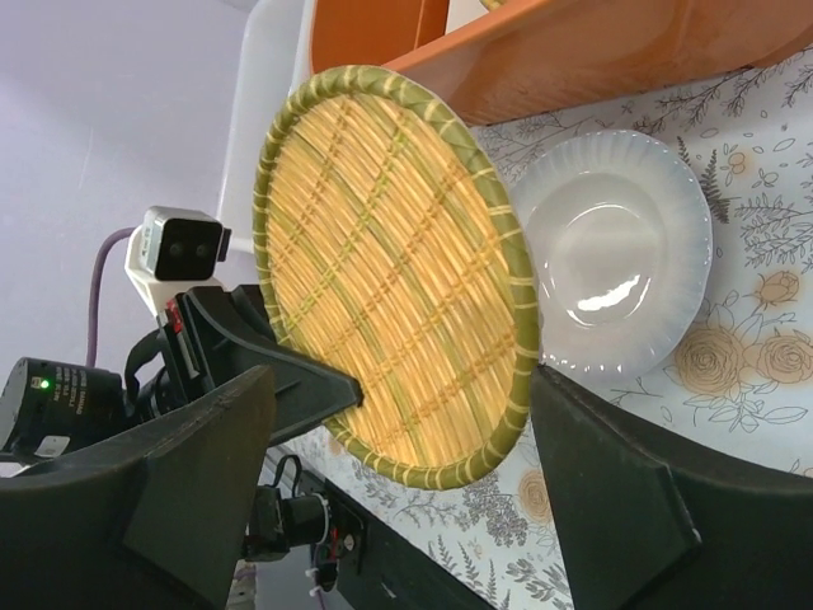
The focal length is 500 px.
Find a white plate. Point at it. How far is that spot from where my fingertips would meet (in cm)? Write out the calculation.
Where the fingertips would meet: pixel (402, 375), depth ≈ 14.9 cm
White plate: pixel (611, 206), depth ≈ 35.5 cm
Ahead = object depth − fingertip depth = 35.5 − 14.9 = 20.6 cm
Right of the fingertips ≈ 14.7 cm
Down from the fingertips ≈ -9.3 cm
Straight-line distance = √(ahead² + right² + down²) = √(20.6² + 14.7² + (-9.3)²) = 27.0 cm
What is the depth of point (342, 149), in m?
0.206
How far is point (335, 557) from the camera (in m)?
0.644
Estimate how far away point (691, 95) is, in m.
0.327
